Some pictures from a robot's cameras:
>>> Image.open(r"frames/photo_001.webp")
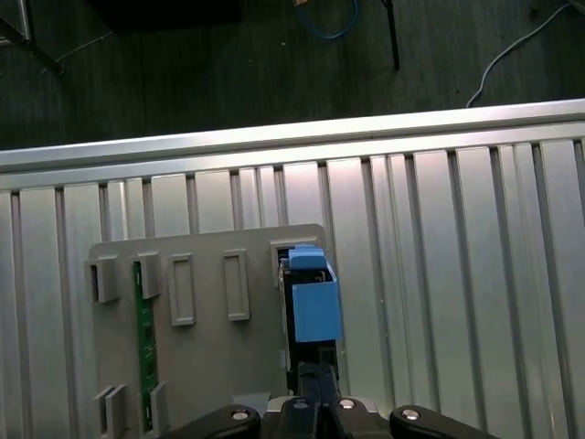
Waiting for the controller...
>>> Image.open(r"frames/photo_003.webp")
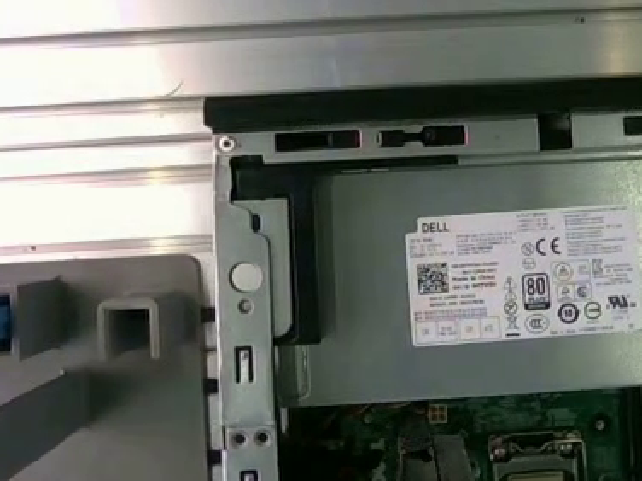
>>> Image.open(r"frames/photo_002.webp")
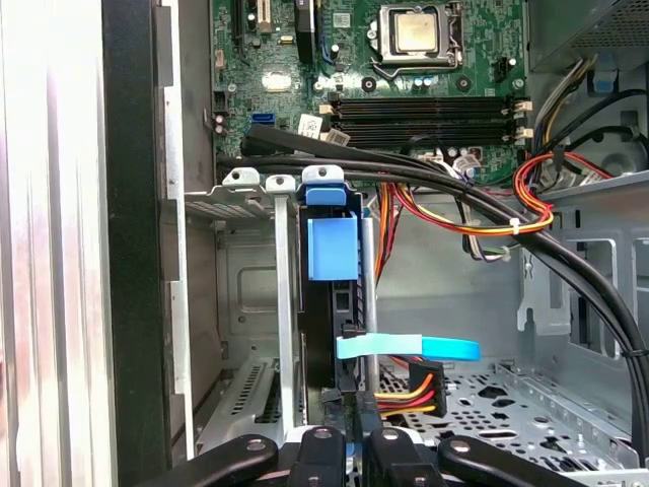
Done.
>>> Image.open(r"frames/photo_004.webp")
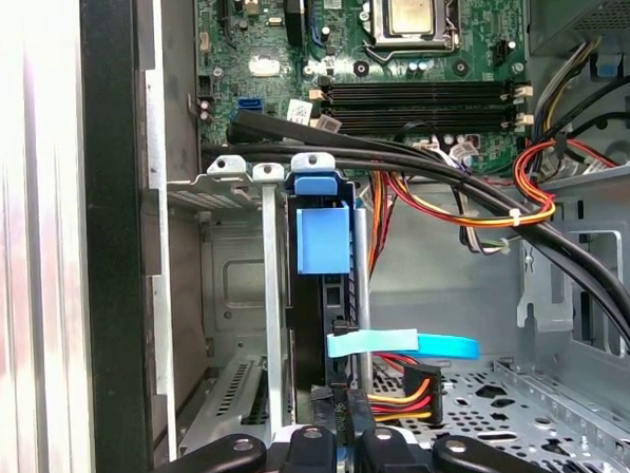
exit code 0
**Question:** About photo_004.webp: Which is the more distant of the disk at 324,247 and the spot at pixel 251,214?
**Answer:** The spot at pixel 251,214.

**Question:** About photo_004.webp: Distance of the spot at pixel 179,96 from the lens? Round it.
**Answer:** ~27 centimetres.

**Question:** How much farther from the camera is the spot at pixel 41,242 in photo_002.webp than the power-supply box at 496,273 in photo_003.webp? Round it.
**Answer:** 10 centimetres.

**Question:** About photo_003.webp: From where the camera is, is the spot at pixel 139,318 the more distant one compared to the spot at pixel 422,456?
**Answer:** Yes.

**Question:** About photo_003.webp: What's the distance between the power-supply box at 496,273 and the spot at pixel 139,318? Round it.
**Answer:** ~22 centimetres.

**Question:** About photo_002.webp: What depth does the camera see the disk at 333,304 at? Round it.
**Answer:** ~17 centimetres.

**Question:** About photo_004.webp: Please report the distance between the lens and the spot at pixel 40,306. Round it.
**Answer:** ~32 centimetres.

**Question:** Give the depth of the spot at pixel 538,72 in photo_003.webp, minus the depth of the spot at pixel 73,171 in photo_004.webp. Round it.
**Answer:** 5 centimetres.

